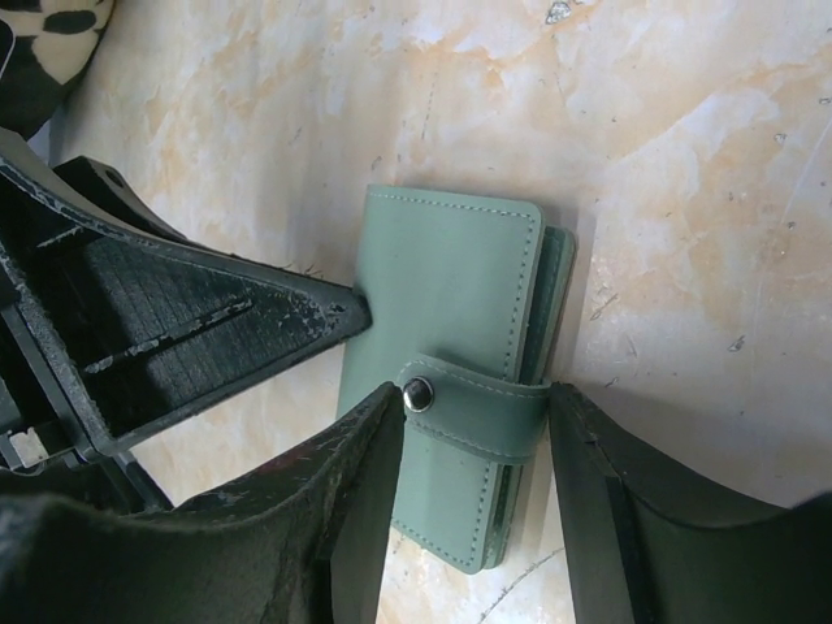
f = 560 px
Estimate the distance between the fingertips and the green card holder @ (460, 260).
37 mm.
